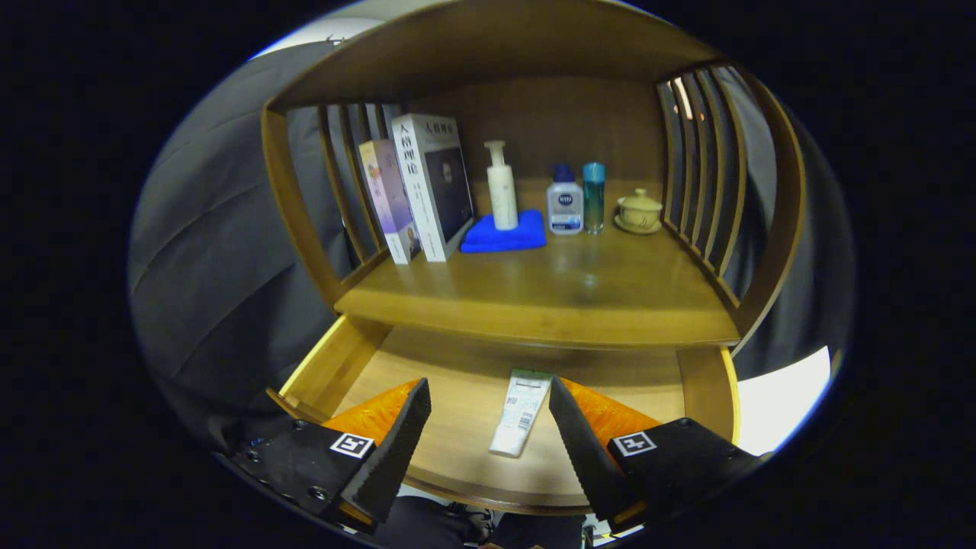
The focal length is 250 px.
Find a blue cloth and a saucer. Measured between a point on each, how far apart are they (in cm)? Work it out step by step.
Blue cloth: pixel (486, 239), depth: about 39.1 cm
Saucer: pixel (656, 227), depth: about 35.7 cm
Difference in the image plane: about 29.5 cm
Depth difference = 39.1 - 35.7 = 3.4 cm
Total distance = sqrt(difference in the image plane^2 + depth difference^2) = sqrt(29.5^2 + 3.4^2) = 29.7 cm
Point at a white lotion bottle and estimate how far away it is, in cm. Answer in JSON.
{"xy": [499, 170], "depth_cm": 36.9}
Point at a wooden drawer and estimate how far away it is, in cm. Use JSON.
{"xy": [672, 383], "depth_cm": 24.2}
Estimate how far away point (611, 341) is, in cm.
20.7
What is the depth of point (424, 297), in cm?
31.2
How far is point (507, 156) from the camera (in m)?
0.429
